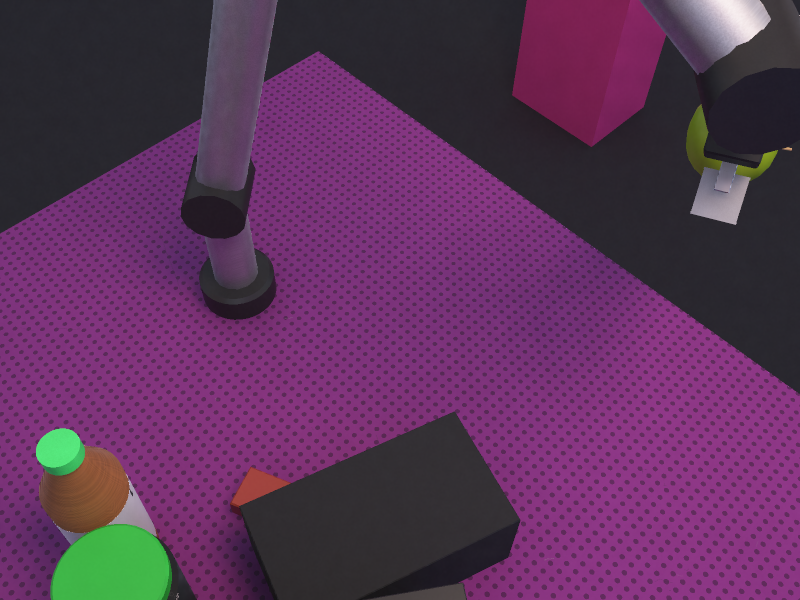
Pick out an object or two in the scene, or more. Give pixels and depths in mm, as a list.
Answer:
- bottle (86, 487): 631 mm

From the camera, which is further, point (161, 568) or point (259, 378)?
point (259, 378)

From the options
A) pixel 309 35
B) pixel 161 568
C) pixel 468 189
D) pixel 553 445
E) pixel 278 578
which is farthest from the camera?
pixel 309 35

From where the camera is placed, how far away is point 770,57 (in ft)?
1.414

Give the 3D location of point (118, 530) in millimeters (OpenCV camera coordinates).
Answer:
(-206, 168, 642)

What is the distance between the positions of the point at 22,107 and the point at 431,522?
6.696ft

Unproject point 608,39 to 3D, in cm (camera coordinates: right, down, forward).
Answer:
(48.1, -60.1, 202.4)

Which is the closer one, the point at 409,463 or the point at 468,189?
the point at 409,463

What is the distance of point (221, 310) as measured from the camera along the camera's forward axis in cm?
90.1

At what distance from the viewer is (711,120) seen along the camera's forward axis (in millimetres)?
455

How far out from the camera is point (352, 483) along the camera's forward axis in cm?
71.6

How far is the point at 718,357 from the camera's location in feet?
2.947

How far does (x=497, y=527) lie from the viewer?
0.696 m

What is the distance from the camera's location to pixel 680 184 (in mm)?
2201

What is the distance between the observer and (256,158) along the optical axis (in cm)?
105.5

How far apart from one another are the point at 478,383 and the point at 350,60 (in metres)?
1.772

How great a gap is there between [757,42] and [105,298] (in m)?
0.703

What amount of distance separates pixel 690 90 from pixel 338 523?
205.8 centimetres
